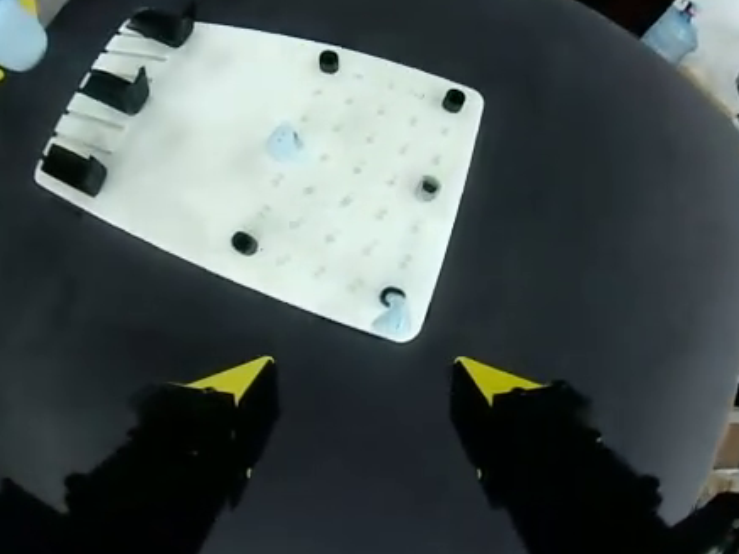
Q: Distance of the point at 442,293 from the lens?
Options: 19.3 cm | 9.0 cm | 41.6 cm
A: 19.3 cm
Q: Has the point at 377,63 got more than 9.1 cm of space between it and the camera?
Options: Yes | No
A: Yes
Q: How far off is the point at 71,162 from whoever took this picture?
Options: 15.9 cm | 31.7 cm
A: 15.9 cm
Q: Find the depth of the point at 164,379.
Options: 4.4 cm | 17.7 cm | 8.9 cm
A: 17.7 cm
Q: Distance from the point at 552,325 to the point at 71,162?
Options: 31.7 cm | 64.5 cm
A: 31.7 cm
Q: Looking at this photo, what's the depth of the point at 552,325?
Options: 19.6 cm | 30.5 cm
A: 19.6 cm
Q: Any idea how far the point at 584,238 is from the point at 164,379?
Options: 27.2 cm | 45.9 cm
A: 27.2 cm
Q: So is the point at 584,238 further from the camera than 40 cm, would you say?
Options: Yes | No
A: No
